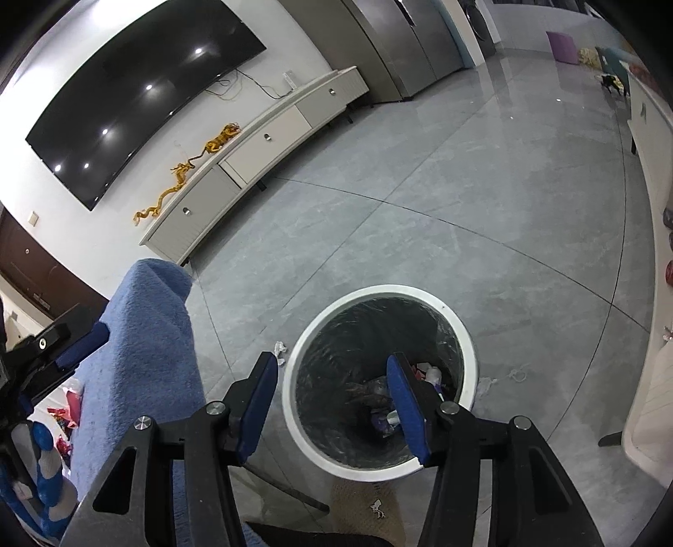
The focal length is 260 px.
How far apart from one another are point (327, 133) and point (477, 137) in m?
1.159

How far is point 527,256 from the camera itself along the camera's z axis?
50.4 cm

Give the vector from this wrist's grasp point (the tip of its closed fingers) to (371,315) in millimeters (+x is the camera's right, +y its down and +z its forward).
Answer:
(56, -2, 250)

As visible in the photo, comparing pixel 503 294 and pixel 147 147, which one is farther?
pixel 147 147

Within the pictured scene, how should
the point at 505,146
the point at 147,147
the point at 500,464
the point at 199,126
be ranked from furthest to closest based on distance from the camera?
the point at 199,126
the point at 147,147
the point at 505,146
the point at 500,464

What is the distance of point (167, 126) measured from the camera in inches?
44.42

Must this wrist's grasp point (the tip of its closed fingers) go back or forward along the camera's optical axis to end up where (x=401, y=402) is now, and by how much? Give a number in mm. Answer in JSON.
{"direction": "back", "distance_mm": 35}

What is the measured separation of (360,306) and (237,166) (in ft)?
4.408

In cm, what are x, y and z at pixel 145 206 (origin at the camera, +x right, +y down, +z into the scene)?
(-121.2, -56.0, 128.7)

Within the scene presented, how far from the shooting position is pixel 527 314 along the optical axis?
445 millimetres

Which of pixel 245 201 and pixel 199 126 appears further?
pixel 245 201

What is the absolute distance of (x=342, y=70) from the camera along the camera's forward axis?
4.297 ft

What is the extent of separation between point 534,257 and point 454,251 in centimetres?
22.4

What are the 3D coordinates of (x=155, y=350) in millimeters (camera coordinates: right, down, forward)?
(-239, 78, 282)

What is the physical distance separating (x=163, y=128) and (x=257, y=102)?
665mm

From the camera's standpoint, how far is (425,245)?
0.689 meters

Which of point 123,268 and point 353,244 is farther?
point 123,268

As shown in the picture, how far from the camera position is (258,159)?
4.445 ft

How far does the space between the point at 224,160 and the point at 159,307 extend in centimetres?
122.2

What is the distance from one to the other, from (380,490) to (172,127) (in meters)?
1.952

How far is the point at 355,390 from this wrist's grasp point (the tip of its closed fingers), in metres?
0.340

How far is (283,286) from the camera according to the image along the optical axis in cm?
90.5

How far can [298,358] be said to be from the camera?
14.27 inches

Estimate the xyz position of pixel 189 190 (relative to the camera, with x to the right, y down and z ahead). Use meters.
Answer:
(-0.799, -0.573, 1.209)

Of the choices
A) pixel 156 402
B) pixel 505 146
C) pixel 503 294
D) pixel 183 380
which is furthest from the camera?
pixel 505 146

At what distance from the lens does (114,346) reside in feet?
0.810

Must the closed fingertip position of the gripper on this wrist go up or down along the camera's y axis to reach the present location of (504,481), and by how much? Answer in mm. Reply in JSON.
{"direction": "down", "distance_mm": 21}
